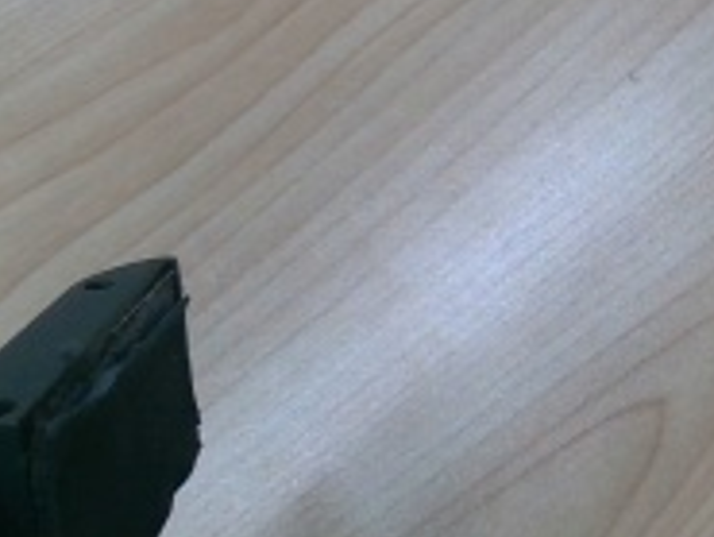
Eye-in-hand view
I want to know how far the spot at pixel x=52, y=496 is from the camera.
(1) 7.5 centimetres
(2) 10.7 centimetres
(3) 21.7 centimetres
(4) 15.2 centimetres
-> 1
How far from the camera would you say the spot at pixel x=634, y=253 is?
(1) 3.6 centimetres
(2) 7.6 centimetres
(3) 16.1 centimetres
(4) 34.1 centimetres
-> 3
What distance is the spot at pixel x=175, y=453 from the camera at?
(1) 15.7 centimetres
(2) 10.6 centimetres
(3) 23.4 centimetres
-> 2
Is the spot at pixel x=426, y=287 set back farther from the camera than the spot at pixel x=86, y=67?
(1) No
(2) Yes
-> 1
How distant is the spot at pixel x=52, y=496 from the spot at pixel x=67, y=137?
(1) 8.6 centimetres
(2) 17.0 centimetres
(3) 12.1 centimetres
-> 3
